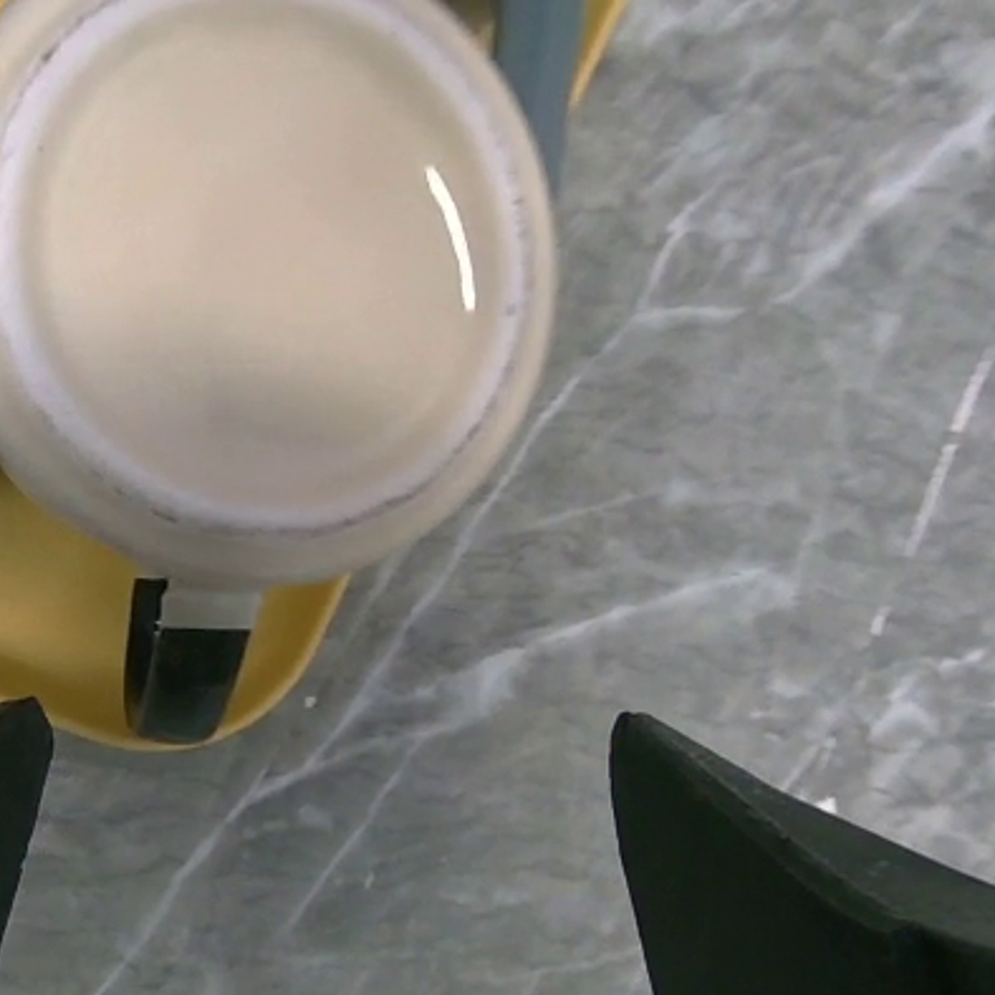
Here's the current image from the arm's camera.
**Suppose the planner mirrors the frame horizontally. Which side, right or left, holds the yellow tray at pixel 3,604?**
Right.

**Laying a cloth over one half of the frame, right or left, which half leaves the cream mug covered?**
Left.

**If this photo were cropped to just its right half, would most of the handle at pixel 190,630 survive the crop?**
No.

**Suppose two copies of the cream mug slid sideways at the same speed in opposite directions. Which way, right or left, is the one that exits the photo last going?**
Right.

